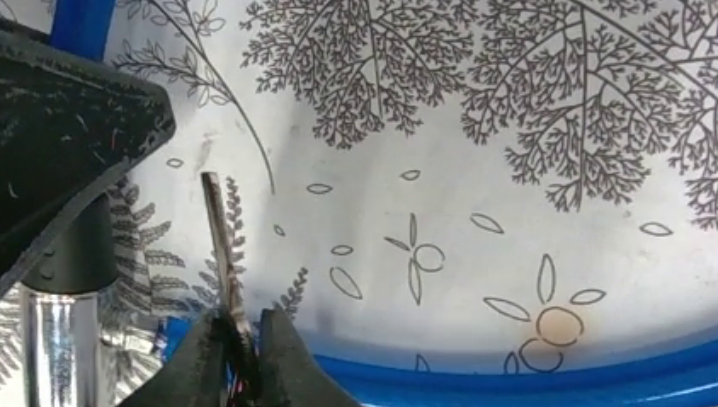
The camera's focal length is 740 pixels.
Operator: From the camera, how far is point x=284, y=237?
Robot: Maybe 178 millimetres.
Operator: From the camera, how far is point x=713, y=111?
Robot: Maybe 152 millimetres.
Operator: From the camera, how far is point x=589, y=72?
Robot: Maybe 155 millimetres.
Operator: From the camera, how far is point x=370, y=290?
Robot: Maybe 176 millimetres.
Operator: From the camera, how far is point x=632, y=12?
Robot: Maybe 151 millimetres.
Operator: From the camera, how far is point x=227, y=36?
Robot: Maybe 169 millimetres.
